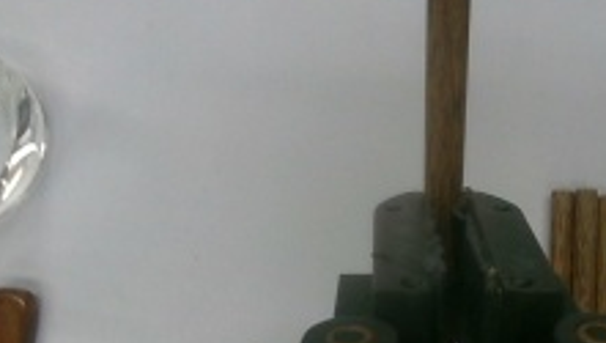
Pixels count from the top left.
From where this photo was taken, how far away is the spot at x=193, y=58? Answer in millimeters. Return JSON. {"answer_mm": 221}
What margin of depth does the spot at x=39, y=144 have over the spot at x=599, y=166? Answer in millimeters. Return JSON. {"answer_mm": 35}
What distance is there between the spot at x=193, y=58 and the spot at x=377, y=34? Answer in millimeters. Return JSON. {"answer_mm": 66}
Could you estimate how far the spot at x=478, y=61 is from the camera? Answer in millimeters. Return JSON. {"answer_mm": 201}
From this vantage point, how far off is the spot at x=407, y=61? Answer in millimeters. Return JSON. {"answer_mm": 206}
